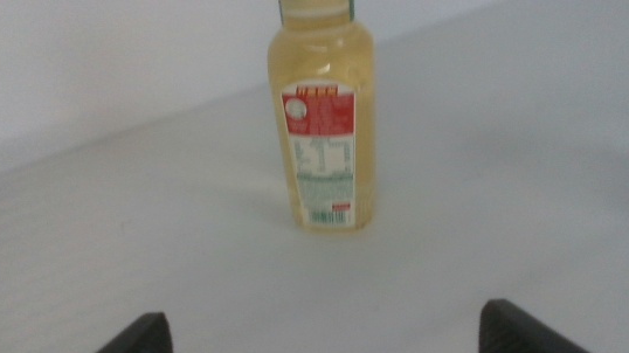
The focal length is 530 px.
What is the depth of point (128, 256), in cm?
39.3
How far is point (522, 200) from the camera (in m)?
0.39
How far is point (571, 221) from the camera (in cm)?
37.0
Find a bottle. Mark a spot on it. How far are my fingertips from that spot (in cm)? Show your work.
Where the fingertips would meet: at (329, 347), depth ≈ 11.9 cm
Bottle: at (320, 57), depth ≈ 29.0 cm
Ahead = object depth - fingertip depth = 29.0 - 11.9 = 17.1 cm
Right of the fingertips ≈ 0.1 cm
Down from the fingertips ≈ -11.4 cm
Straight-line distance = √(ahead² + right² + down²) = √(17.1² + 0.1² + (-11.4)²) = 20.6 cm
